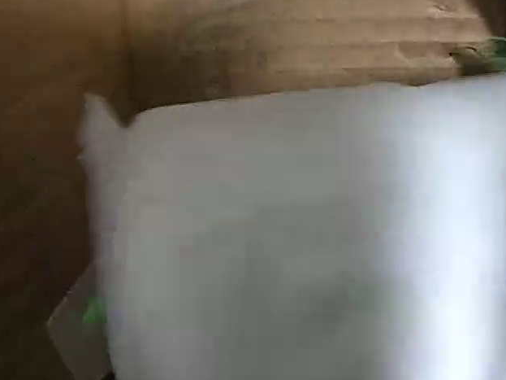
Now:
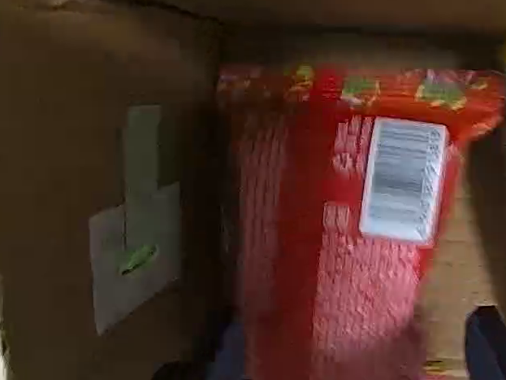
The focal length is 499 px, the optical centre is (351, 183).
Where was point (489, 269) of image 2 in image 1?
out of view
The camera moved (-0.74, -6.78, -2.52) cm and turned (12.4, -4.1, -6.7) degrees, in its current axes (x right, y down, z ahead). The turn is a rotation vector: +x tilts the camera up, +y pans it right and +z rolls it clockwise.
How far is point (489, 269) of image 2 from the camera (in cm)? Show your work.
In image 1: out of view, so can't triangulate
Depth by eye ≈ 15.7 cm
